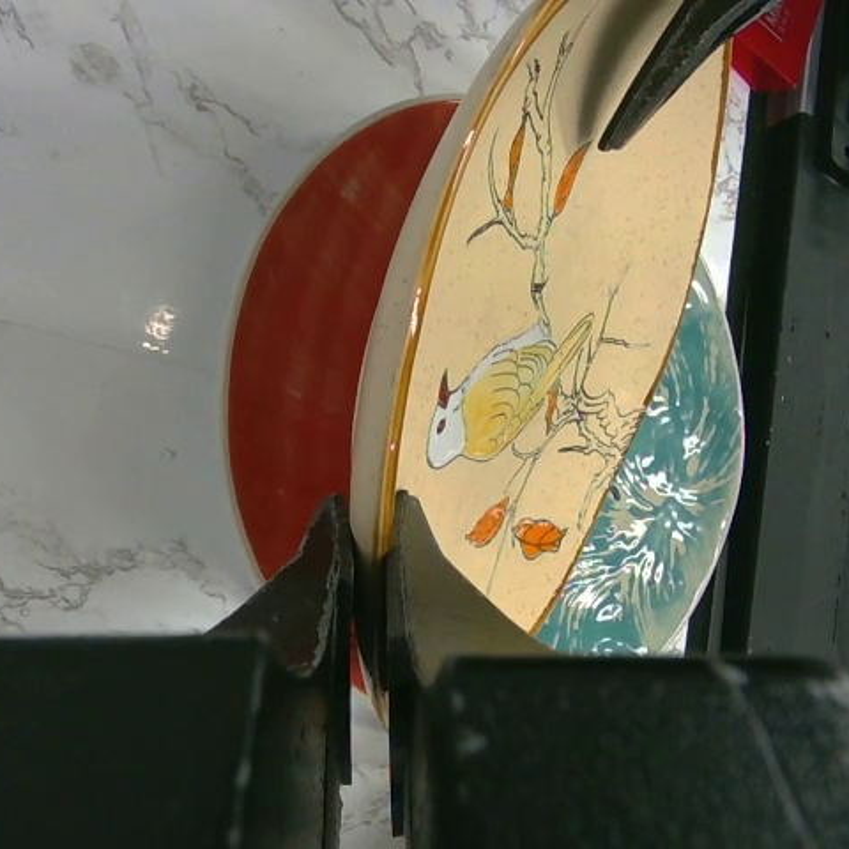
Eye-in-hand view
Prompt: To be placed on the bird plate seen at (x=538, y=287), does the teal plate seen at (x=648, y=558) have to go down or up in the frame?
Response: up

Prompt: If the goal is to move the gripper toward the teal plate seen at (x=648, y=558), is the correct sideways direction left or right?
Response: right

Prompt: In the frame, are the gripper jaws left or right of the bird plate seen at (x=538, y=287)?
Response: left

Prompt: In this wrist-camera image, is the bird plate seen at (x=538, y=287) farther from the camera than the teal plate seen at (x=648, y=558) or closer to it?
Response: closer

